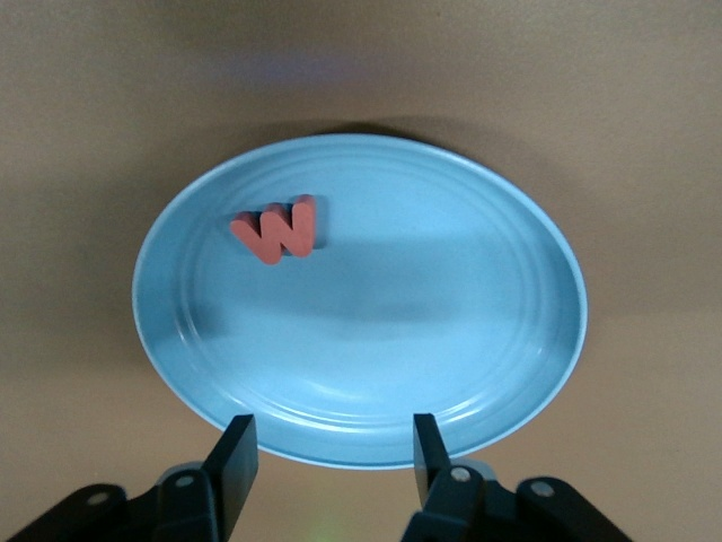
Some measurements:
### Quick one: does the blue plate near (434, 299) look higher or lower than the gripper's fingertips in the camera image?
Higher

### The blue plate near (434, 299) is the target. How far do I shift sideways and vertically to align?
Right 1.8 inches; up 1.7 inches

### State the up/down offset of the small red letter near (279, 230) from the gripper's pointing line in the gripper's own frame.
Up 2.9 inches

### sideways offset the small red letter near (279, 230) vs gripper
Left 0.9 inches

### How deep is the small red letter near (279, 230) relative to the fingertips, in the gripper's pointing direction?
0.9 inches

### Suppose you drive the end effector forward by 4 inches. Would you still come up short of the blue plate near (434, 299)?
No

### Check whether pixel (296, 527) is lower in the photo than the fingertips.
Yes

